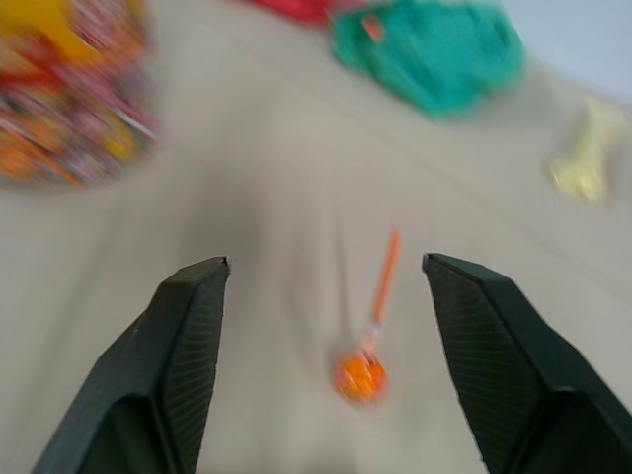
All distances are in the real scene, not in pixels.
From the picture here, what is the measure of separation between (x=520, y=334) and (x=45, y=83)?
24.6cm

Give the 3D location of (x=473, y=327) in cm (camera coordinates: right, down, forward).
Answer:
(3.2, 1.8, 7.6)

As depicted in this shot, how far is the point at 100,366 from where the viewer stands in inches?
2.41

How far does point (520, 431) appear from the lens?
62 millimetres

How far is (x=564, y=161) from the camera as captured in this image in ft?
1.188

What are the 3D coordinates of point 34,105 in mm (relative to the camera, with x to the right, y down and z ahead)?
(-148, -70, 207)

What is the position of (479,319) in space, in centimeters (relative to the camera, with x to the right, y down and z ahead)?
(3.2, 1.6, 7.3)

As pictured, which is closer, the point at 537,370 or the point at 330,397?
the point at 537,370

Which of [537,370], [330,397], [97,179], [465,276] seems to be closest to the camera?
[537,370]

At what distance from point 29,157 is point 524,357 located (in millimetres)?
266

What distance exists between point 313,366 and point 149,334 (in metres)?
0.140

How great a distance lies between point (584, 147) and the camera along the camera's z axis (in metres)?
0.380

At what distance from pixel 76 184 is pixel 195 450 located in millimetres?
236

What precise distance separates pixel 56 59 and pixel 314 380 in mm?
212

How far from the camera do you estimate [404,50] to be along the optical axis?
1.283ft

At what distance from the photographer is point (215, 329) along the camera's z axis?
8.9 centimetres

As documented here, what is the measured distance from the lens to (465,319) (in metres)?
0.079

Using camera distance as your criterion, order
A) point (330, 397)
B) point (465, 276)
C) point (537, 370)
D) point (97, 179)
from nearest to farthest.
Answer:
point (537, 370) → point (465, 276) → point (330, 397) → point (97, 179)

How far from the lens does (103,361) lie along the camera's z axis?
6.2 centimetres

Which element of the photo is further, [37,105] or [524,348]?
[37,105]

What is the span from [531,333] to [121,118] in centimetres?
27.0

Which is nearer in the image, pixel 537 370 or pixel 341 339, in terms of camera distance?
pixel 537 370

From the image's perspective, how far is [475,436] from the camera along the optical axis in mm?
75
